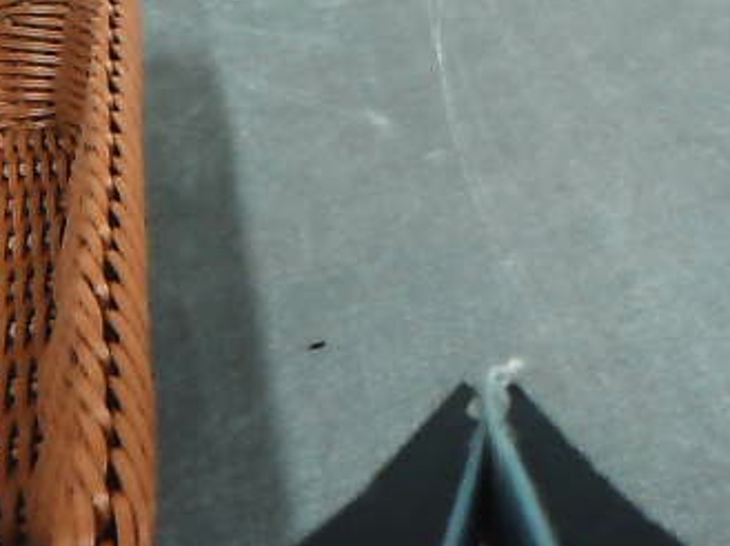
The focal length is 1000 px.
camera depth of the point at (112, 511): 0.182 m
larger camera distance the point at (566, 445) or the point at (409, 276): the point at (409, 276)
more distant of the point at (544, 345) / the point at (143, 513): the point at (544, 345)
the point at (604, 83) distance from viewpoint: 0.401 m
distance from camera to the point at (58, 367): 0.231 m
